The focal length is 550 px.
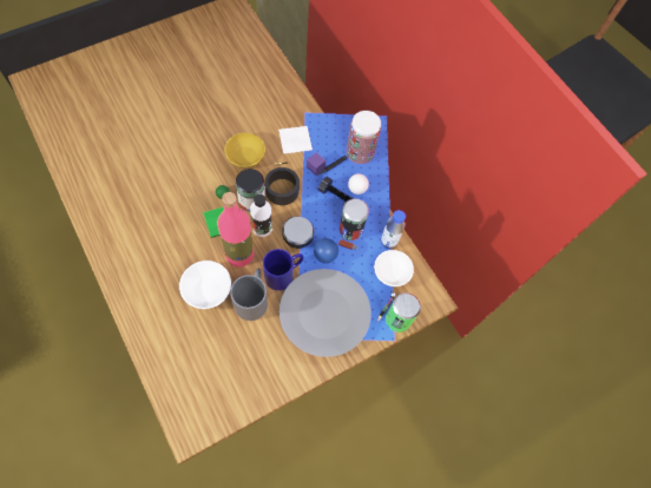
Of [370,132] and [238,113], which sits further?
[238,113]

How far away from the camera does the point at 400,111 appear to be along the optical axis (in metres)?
1.85

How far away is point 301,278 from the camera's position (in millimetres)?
1433

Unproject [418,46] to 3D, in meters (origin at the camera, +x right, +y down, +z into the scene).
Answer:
(0.263, -0.563, 1.600)

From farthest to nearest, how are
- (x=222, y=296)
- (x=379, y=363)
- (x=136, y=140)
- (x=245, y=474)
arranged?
(x=379, y=363)
(x=245, y=474)
(x=136, y=140)
(x=222, y=296)

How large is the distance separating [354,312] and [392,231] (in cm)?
22.9

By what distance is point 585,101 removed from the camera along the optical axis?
216.5cm

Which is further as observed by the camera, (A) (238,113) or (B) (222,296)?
(A) (238,113)

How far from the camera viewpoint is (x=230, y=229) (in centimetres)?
127.2

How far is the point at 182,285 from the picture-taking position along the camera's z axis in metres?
1.39

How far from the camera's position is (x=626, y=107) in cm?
216.5

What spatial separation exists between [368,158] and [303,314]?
19.47 inches

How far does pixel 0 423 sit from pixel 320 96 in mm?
1800

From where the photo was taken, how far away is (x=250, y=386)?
1328 millimetres

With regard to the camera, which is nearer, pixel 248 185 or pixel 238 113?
pixel 248 185

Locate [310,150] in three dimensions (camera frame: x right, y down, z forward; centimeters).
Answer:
(-4.3, -27.4, 162.4)

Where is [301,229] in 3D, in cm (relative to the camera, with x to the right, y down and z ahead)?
(-6.5, -3.9, 147.5)

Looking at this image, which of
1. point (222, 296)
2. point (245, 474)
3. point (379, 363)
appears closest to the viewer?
point (222, 296)

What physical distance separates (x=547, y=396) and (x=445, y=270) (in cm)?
63.9

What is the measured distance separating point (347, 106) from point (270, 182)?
0.80 meters

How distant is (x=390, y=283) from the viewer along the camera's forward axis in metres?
1.45

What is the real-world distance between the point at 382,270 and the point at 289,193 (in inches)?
12.82

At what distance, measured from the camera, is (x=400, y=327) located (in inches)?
53.61
